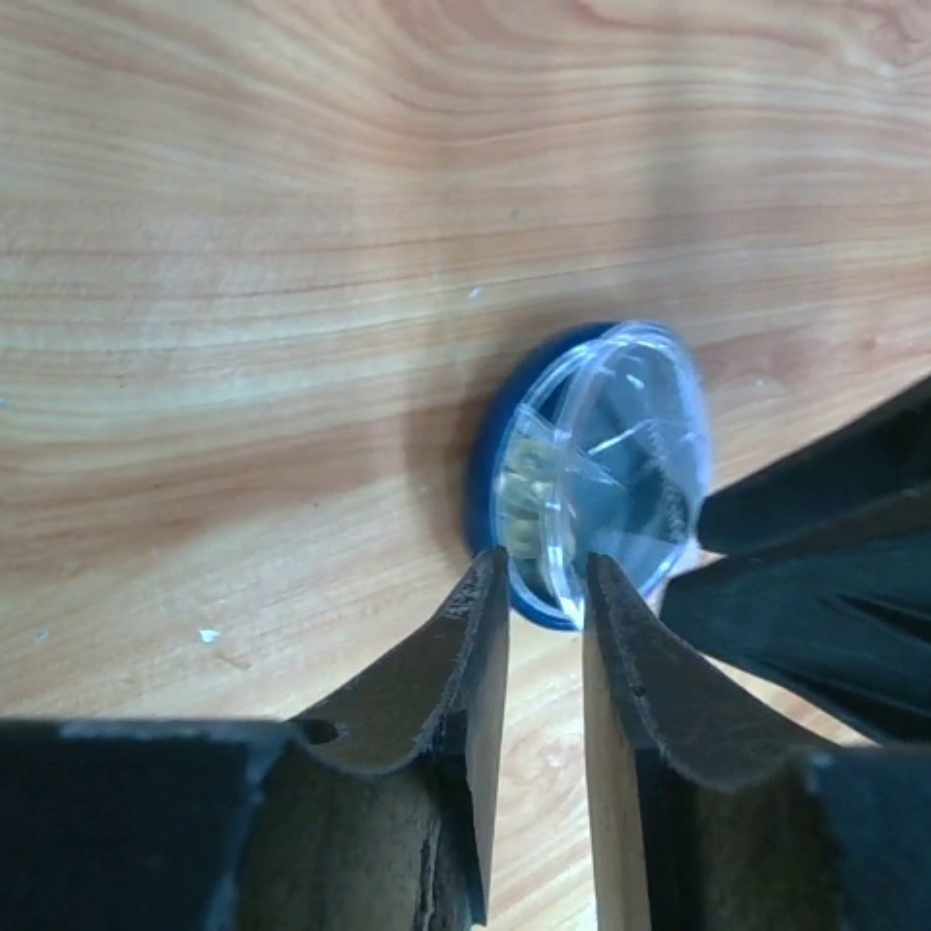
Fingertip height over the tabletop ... 4.8 centimeters
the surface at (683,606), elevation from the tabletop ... 5.6 centimeters
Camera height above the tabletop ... 15.4 centimeters
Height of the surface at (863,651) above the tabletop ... 8.5 centimeters
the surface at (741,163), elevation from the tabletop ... 0.0 centimeters
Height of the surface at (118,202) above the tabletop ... 0.0 centimeters
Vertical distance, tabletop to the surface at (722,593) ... 6.3 centimeters
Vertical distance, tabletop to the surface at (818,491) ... 5.8 centimeters
